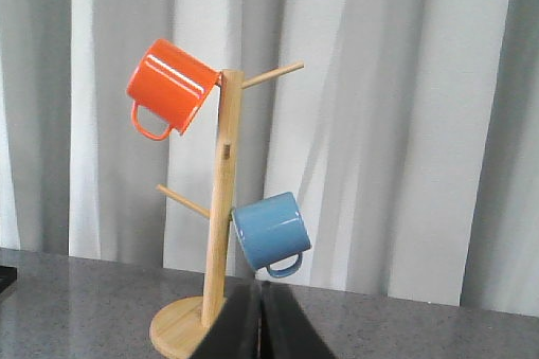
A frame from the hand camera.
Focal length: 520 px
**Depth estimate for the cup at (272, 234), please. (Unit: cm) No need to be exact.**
Maybe 52 cm.

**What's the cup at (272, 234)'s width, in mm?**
The cup at (272, 234): about 67 mm.

